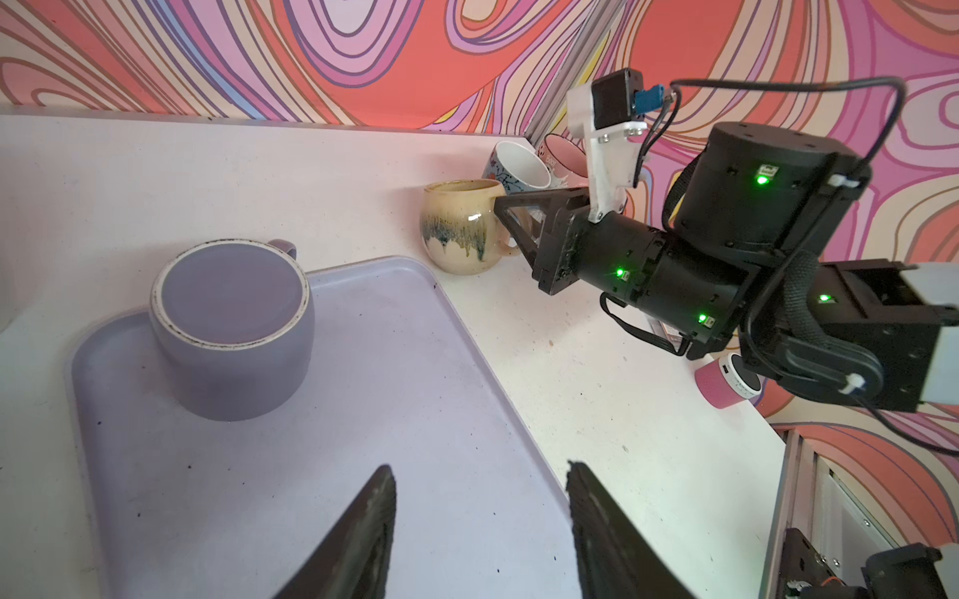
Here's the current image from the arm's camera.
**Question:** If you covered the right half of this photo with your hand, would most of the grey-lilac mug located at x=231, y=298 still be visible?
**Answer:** Yes.

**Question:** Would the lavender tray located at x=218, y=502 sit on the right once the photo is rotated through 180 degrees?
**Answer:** Yes.

